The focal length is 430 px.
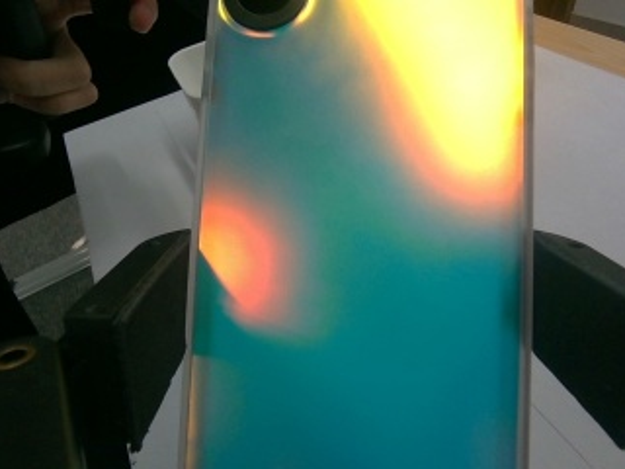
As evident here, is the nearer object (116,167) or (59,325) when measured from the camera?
(116,167)

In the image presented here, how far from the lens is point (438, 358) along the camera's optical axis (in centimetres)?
8.1

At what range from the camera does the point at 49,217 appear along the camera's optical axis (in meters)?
1.634

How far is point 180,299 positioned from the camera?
8.0 centimetres

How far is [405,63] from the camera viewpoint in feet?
0.278

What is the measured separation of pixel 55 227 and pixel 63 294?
35.2 centimetres

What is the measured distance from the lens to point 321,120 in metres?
0.085

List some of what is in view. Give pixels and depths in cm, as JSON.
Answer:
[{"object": "phone", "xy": [362, 196], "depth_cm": 8.3}]

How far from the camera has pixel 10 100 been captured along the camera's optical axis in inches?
8.59

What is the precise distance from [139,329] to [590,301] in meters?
0.076

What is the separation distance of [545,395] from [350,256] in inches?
7.85

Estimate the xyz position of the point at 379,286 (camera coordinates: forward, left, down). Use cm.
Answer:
(8.2, -1.3, 1.0)

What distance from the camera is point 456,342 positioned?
81 mm

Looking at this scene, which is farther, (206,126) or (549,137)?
(549,137)

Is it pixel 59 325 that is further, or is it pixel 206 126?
pixel 59 325

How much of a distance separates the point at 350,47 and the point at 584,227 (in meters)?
0.276

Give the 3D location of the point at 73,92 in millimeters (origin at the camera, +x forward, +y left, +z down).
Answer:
(225, 127, -75)

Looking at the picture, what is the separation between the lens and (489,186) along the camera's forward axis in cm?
8.3
